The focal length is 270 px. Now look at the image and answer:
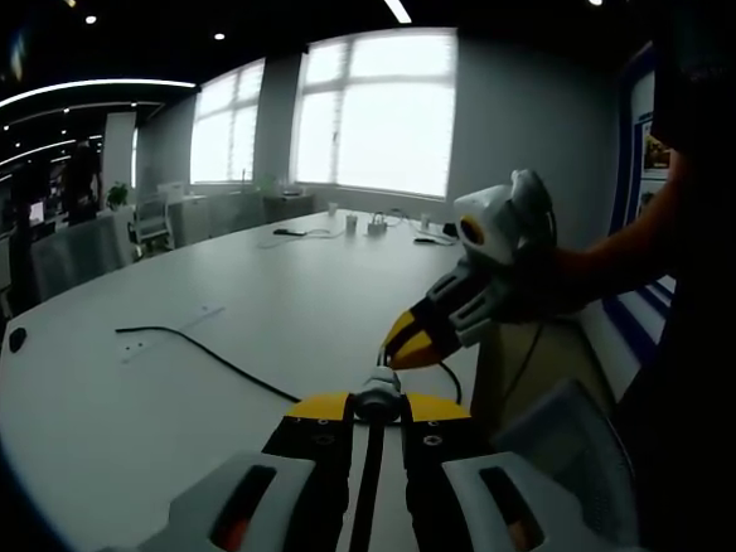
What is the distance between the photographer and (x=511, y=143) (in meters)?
1.88

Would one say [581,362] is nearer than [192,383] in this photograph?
No

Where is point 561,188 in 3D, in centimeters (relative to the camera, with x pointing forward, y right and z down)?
(179.7, 169.2, -77.0)

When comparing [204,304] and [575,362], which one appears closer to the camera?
[204,304]

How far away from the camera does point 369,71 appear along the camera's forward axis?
2.21m

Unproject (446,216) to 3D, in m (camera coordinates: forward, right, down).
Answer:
(2.364, 0.731, -0.558)

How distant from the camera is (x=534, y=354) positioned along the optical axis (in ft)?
6.02

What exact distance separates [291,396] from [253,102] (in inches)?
151.97

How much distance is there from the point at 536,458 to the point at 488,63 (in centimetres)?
276.9

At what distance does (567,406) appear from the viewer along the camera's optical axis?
198 millimetres

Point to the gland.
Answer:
[378,391]

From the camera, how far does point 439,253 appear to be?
120.9 cm

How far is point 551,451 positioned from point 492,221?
255 mm

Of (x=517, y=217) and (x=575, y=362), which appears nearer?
(x=517, y=217)

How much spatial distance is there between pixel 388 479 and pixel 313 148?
3096 millimetres

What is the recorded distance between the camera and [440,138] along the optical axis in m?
2.18

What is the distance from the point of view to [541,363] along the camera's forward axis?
173.1cm

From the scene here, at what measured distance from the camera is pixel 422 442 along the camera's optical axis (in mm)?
72
